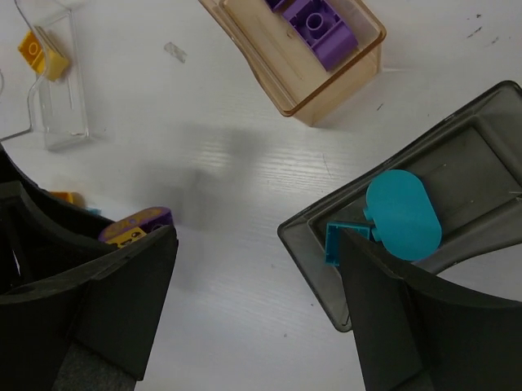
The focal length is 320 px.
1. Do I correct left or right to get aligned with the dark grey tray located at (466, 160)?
It's right for the dark grey tray.
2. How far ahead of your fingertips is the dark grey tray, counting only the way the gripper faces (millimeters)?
Approx. 86 millimeters.
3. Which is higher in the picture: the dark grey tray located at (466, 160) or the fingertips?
In the picture, the dark grey tray located at (466, 160) appears higher than the fingertips.
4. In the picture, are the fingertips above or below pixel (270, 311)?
In the picture, the fingertips are above pixel (270, 311).
